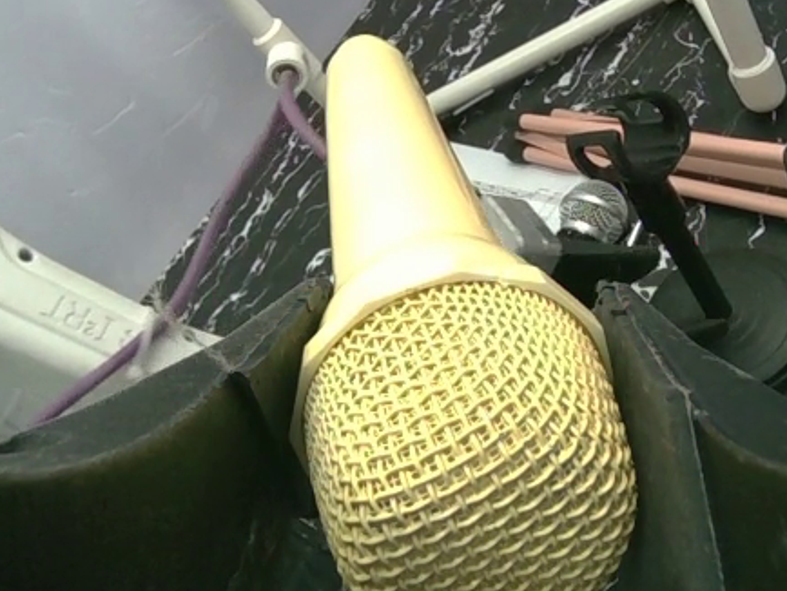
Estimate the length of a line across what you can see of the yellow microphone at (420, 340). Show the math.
True size ≈ 4.3 cm
Edges: (301, 368), (580, 304)
Size in pixels = √((580 - 301)² + (368 - 304)²) = 286 px
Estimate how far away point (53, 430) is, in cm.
7.8
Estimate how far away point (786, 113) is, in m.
0.594
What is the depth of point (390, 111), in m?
0.194
